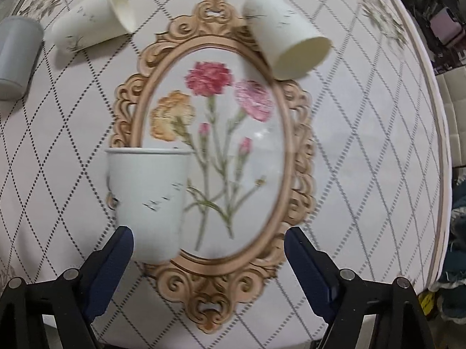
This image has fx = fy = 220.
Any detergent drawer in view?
no
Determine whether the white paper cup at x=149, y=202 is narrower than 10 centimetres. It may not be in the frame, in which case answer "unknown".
yes
